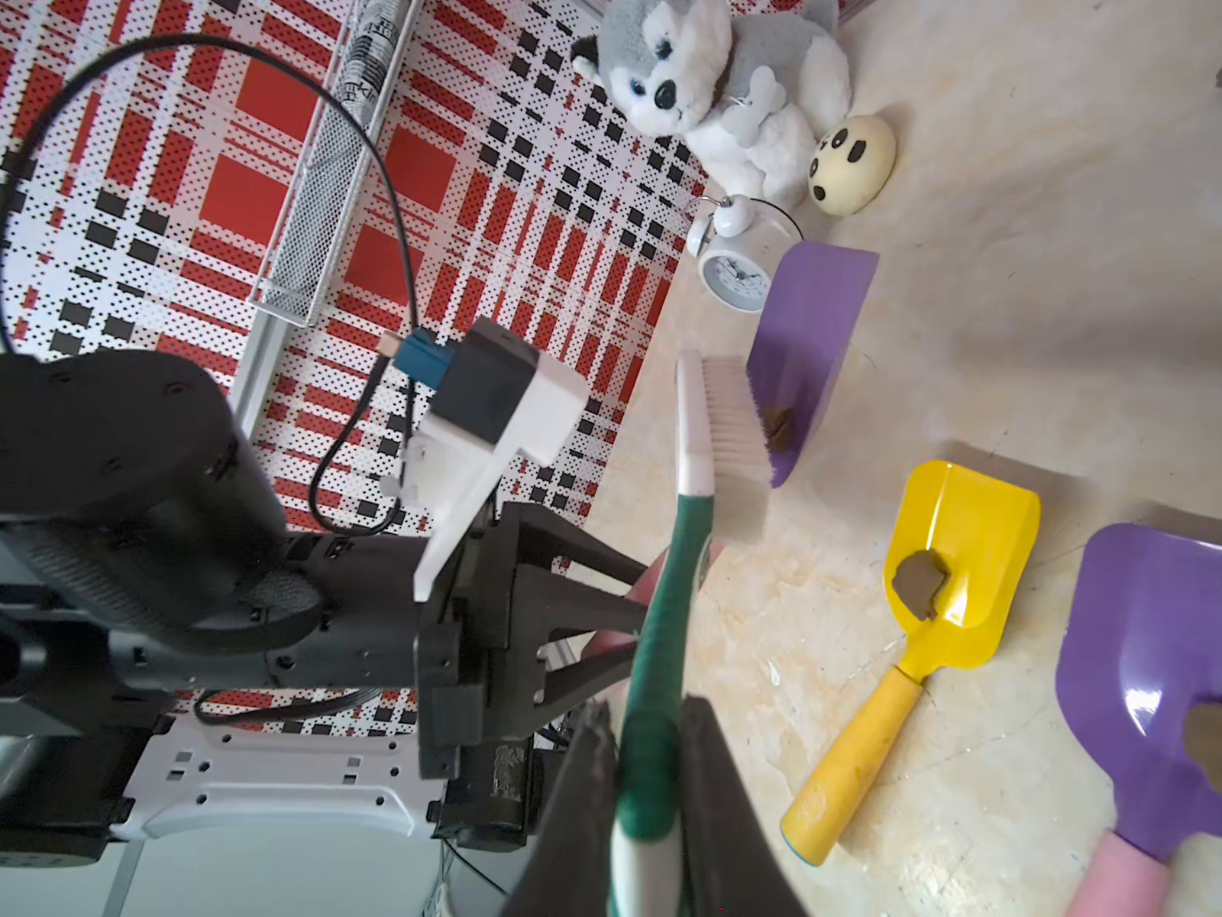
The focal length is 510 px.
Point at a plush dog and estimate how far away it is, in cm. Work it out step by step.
Position in the image: (741, 84)
Edge pixels: (614, 103), (849, 103)
Apparent size = 849 − 614 = 235 px
True size ≈ 21.1 cm
Distance from the camera = focal length × true size / apparent size = 510 × 21.1 / 235 = 45.8 cm
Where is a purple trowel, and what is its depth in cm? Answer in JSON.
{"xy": [1200, 622], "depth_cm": 17.9}
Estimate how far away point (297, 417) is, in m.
0.600
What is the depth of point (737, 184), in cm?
49.0
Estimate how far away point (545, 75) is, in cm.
65.1
